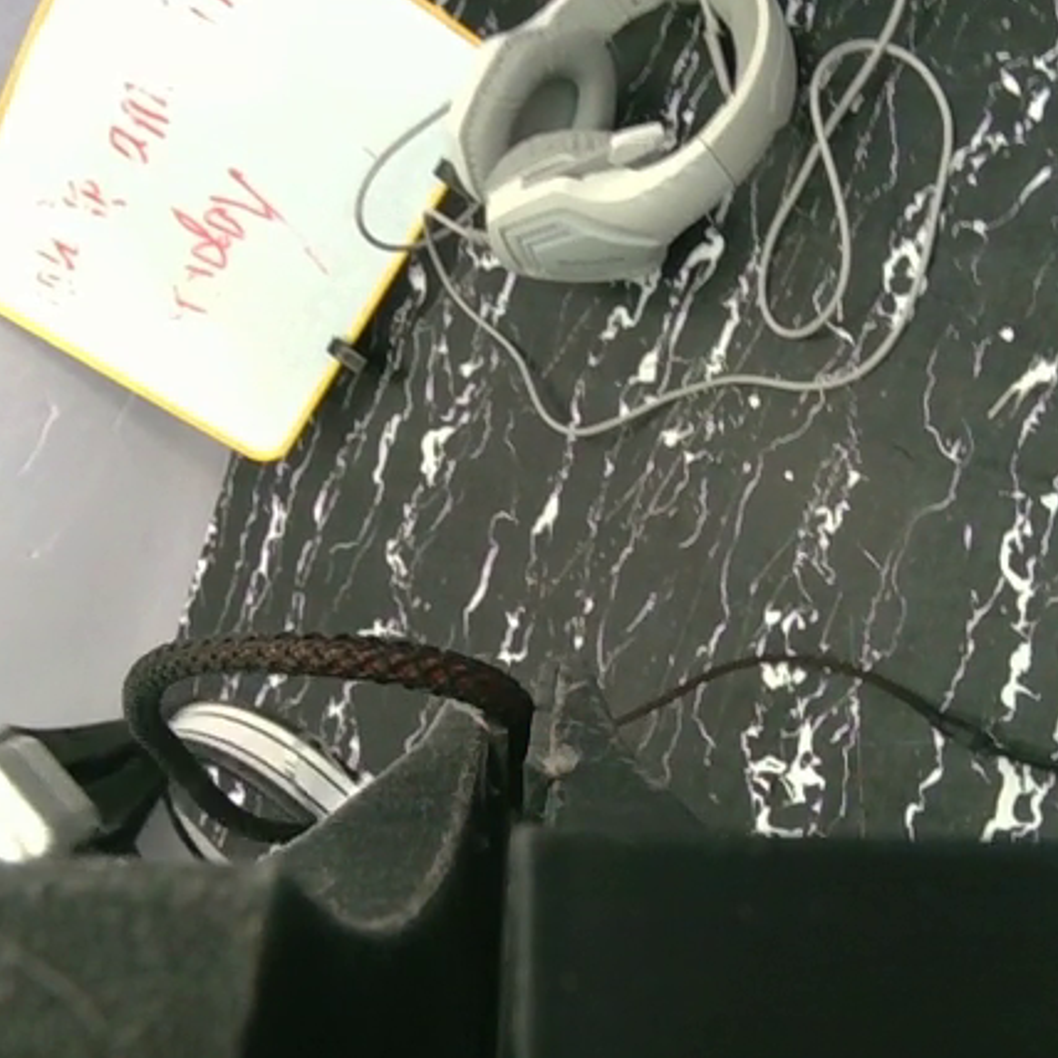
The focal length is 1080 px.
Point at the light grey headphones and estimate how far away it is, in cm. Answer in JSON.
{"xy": [588, 192], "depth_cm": 57.3}
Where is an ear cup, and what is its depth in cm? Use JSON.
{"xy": [536, 55], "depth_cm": 62.0}
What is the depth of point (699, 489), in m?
0.598
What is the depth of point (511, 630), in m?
0.675
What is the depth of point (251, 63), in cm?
71.5
